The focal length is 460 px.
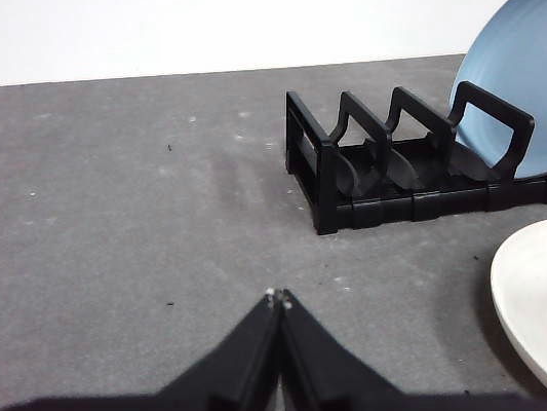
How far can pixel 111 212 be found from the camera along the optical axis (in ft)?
1.30

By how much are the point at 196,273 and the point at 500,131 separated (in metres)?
0.32

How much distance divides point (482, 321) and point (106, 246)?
269 millimetres

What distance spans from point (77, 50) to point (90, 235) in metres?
0.46

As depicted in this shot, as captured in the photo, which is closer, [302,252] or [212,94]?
[302,252]

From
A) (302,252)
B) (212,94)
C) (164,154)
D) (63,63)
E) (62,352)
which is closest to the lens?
(62,352)

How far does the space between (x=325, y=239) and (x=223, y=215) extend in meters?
0.09

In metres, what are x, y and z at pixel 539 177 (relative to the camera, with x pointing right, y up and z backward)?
(0.219, 0.023, -0.384)

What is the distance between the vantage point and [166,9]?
70.8cm

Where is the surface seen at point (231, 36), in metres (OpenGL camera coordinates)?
(-0.067, 0.268, -0.745)

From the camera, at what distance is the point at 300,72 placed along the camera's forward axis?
74.9 centimetres

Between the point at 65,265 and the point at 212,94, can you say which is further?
the point at 212,94

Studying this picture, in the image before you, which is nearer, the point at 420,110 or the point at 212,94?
the point at 420,110

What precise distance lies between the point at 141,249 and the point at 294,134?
174 millimetres

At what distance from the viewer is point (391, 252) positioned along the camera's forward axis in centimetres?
34.7

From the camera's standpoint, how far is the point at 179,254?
1.139ft

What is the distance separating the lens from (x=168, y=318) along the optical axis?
0.956ft

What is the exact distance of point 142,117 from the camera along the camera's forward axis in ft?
1.92

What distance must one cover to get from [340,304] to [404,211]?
11.6cm

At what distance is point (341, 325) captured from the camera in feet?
0.94

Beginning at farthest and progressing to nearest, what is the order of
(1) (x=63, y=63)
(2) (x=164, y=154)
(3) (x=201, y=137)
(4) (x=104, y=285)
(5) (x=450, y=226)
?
(1) (x=63, y=63) → (3) (x=201, y=137) → (2) (x=164, y=154) → (5) (x=450, y=226) → (4) (x=104, y=285)

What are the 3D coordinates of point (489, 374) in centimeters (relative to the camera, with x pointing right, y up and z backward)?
(11.8, -9.3, -25.4)

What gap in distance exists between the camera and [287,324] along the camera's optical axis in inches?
4.19
